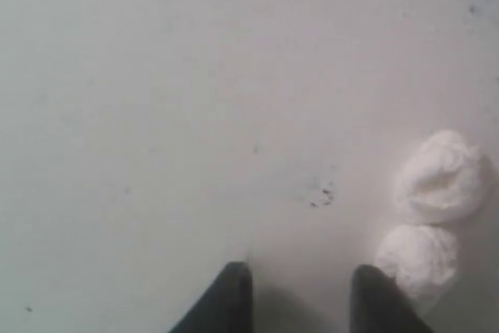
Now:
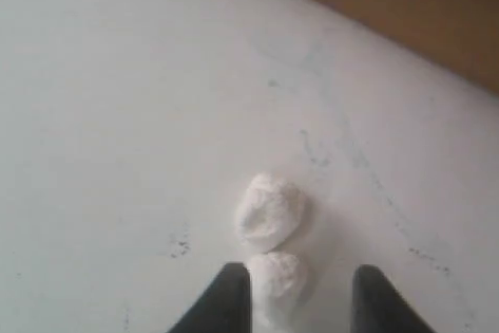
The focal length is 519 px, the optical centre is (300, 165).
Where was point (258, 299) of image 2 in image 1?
[406, 284]
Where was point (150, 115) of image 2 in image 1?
[313, 27]
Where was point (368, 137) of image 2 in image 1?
out of view
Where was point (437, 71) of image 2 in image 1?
out of view
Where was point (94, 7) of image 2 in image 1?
out of view
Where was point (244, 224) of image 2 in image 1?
[415, 185]
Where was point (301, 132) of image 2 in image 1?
[496, 81]
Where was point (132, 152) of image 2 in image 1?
[283, 71]
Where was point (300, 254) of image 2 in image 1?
[466, 234]
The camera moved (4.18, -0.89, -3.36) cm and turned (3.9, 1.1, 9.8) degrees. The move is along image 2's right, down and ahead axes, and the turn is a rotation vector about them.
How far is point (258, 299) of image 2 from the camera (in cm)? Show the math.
Match in image 1: (406, 284)
Lens distortion: small
With the camera's turn undone = (406, 284) rotated by (-3.9, -1.1, -9.8) degrees = (419, 302)
Parallax in x = 419 - 258 = 161 px
Pixels from centre = 419 - 300 = 119 px
Depth = (focal length * move right - pixels from centre * move ahead) / parallax = (519 * 4.18 - 119 * (-3.36)) / 161 = (2169.42 - (-399.84)) / 161 = 2569.26 / 161 = 16.0 cm
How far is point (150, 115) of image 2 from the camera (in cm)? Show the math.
Match in image 1: (313, 27)
Lens distortion: small
With the camera's turn undone = (313, 27) rotated by (-3.9, -1.1, -9.8) degrees = (283, 65)
Parallax in x = 283 - 150 = 133 px
Pixels from centre = 283 - 300 = -17 px
Depth = (focal length * move right - pixels from centre * move ahead) / parallax = (519 * 4.18 - (-17) * (-3.36)) / 133 = (2169.42 - 57.12) / 133 = 2112.3 / 133 = 15.9 cm
